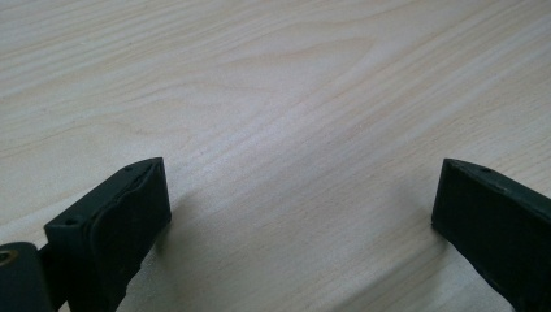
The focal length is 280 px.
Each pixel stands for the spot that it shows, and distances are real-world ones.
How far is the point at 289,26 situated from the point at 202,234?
0.107 metres

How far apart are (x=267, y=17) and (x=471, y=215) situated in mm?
126

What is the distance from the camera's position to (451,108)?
11.9cm

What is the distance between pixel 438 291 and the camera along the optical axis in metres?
0.089

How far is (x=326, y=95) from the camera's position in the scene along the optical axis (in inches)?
4.84

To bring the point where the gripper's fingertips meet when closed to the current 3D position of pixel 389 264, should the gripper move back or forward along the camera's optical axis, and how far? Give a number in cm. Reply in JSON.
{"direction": "back", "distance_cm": 2.1}

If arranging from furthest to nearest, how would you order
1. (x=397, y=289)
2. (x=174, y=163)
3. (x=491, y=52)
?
(x=491, y=52)
(x=174, y=163)
(x=397, y=289)

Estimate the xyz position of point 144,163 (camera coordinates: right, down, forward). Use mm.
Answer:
(-38, 2, 82)

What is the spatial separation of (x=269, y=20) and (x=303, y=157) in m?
0.079

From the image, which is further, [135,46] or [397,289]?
[135,46]

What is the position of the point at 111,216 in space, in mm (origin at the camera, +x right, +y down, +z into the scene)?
(-37, 13, 63)

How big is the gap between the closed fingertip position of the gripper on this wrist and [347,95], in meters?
0.041

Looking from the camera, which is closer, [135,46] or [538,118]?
[538,118]

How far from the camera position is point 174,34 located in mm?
140

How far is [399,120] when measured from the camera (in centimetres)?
11.6

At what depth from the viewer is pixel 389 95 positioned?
0.400ft

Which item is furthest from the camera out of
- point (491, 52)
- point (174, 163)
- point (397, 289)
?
point (491, 52)

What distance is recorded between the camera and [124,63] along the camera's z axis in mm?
132

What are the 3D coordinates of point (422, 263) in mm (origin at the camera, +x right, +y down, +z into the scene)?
(49, 35, 93)

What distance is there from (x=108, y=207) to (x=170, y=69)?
0.281ft

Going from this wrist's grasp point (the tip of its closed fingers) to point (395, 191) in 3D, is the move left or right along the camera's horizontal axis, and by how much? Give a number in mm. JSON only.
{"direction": "right", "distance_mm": 35}

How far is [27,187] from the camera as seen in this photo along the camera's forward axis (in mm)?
106

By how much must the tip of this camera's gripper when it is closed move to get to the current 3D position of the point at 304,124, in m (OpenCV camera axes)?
(0.003, -0.021, 0.003)

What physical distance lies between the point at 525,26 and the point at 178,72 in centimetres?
17.1

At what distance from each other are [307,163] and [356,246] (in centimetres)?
3.5

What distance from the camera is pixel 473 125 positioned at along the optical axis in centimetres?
11.5
